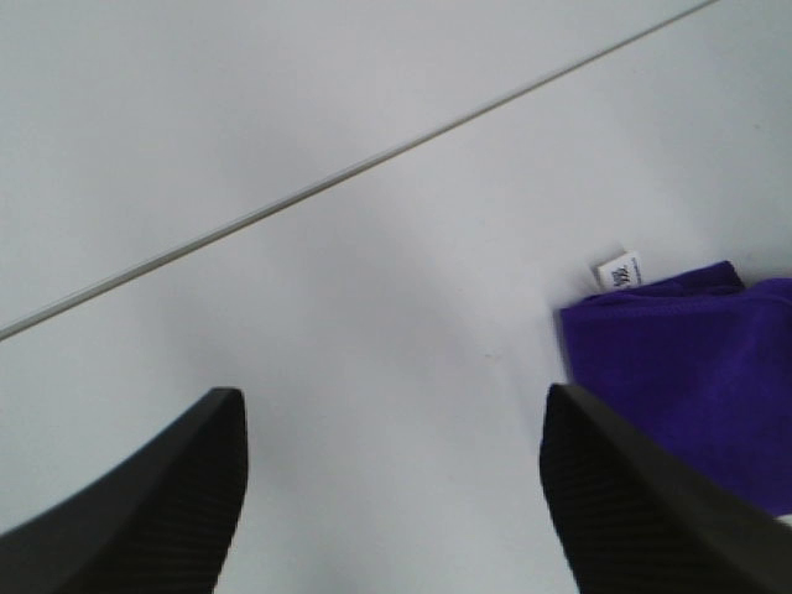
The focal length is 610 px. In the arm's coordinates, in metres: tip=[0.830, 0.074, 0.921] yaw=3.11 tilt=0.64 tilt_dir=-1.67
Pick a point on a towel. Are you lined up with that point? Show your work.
Towel: pixel (693, 359)
Going straight down, the gripper lands at: (364, 437)
Offset right in the picture ≈ 0.178 m
Offset up in the picture ≈ 0.044 m
Picture right, in the arm's axes = (cos(yaw), sin(yaw)) = (cos(3.11), sin(3.11)) = (-1.000, 0.032)
Picture up, in the arm's axes = (-sin(yaw), cos(yaw)) = (-0.032, -1.000)
Move = offset right × picture right + offset up × picture up = 0.178 × (-1.000, 0.032) + 0.044 × (-0.032, -1.000) = (-0.179, -0.038) m
Goal = tip + move = (0.830, 0.074) + (-0.179, -0.038) = (0.651, 0.036) m
Distance to move = √((-0.179)² + (-0.038)²) = 0.183 m
Lined up (within 0.02 m)? 0.183 ≥ 0.02, so no
